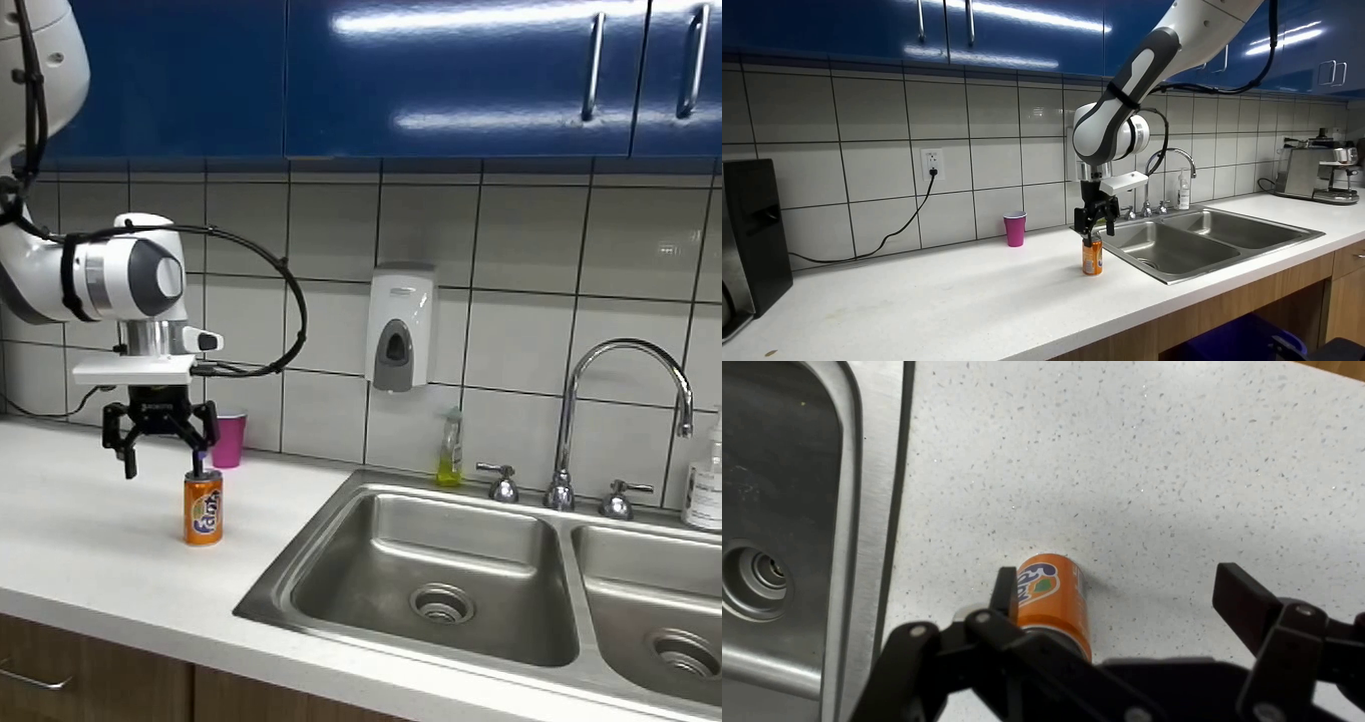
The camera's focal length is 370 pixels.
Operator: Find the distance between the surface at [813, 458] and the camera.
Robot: 39.7cm or so.
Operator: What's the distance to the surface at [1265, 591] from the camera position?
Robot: Approximately 13.2cm.
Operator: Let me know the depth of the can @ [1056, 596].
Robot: That's 21.4cm.
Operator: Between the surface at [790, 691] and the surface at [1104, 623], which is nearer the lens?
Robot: The surface at [1104, 623], by the look of it.
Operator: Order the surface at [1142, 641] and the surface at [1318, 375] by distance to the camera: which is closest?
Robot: The surface at [1318, 375], by the look of it.
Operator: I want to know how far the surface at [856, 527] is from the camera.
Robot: The depth is 28.2cm.
